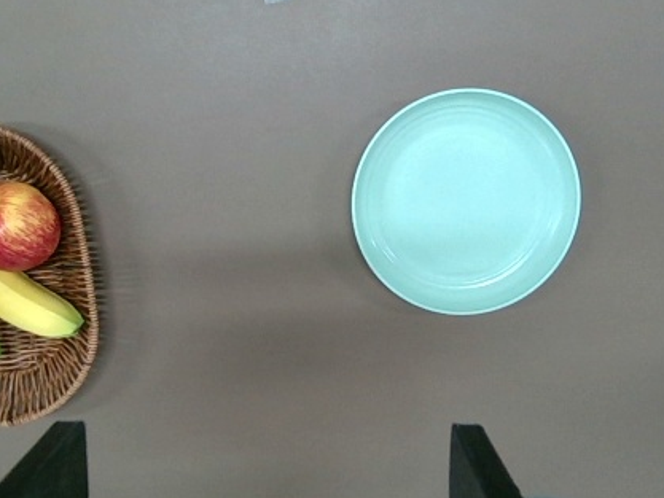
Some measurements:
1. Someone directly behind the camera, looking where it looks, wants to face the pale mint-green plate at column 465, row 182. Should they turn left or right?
right
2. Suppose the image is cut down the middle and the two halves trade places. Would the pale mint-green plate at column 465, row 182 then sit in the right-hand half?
no
